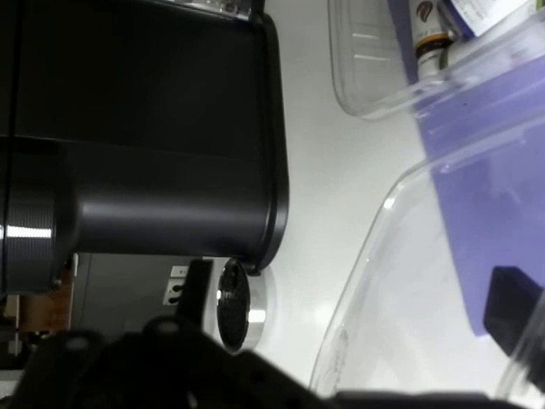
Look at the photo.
1. If you stretched a string from the point at (x=345, y=221) straight to the point at (x=338, y=276), how long would it be? A rough figure will do. Write numbers in words.
four centimetres
2. Distance of the point at (x=524, y=51) from the lens? A rough figure will do. Write numbers in words.
twenty-three centimetres
3. Depth of the point at (x=345, y=221) from the viewer? A rough figure will do. Write numbers in words.
thirty-nine centimetres
4. What's the camera's distance to the point at (x=361, y=175)? A rough figure will do. Write numbers in words.
thirty-seven centimetres
5. distance from camera to the point at (x=338, y=276)? A rough figure will do. Write numbers in words.
thirty-nine centimetres
